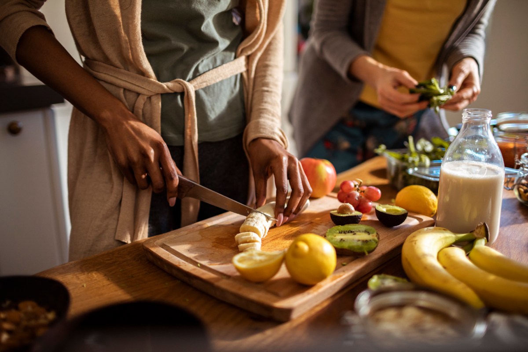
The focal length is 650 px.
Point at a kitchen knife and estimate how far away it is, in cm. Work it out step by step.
Pixel: (213, 198)
Edge pixels: (177, 184), (276, 220)
Apparent span = sqrt((276 - 177)**2 + (220 - 184)**2) = 105 px
Physical span ~ 17.7 cm
Distance from the camera = focal length * physical span / apparent span = 650 * 17.7 / 105 = 109.6 cm
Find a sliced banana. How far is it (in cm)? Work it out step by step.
Pixel: (257, 227)
Edge pixels: (238, 245), (309, 200)
Apparent span = sqrt((309 - 238)**2 + (245 - 200)**2) = 84 px
Physical span ~ 13.4 cm
Distance from the camera = focal length * physical span / apparent span = 650 * 13.4 / 84 = 103.7 cm
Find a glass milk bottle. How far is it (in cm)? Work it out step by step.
Pixel: (472, 177)
Edge pixels: (467, 232), (477, 108)
Apparent span = sqrt((477 - 467)**2 + (232 - 108)**2) = 124 px
Physical span ~ 20.0 cm
Distance from the camera = focal length * physical span / apparent span = 650 * 20.0 / 124 = 104.8 cm
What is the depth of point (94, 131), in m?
1.14
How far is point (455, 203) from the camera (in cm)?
104.4
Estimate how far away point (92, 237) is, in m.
1.12
